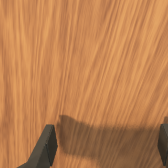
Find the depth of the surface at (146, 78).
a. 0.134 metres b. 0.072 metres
a
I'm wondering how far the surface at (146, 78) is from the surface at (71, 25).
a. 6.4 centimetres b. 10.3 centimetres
a
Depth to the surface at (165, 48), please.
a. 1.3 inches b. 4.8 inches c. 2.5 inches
b
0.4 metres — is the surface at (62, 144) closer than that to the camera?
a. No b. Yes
b
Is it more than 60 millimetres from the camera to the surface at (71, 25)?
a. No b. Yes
b
